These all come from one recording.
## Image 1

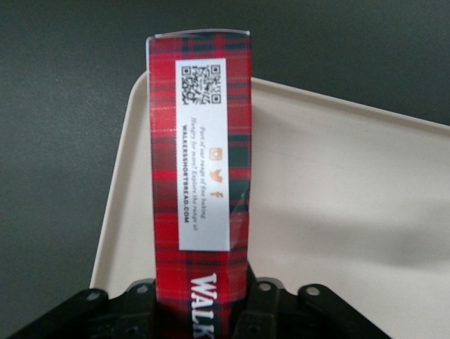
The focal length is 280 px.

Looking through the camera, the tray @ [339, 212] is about 21.9 centimeters away.
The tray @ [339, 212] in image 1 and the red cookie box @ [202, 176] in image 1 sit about 15.8 centimeters from each other.
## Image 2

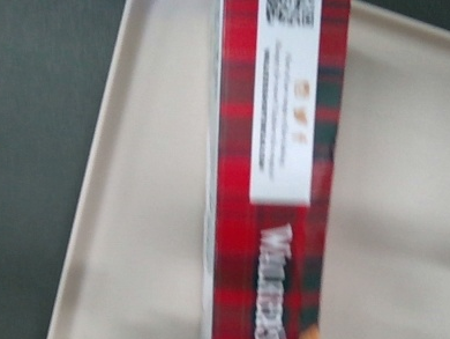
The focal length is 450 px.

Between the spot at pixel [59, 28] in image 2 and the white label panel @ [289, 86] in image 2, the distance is 15.0 centimeters.
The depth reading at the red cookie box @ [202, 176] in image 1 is 10.2 centimeters.
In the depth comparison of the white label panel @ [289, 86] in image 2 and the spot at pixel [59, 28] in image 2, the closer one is the white label panel @ [289, 86] in image 2.
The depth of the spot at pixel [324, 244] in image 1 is 21.7 centimeters.
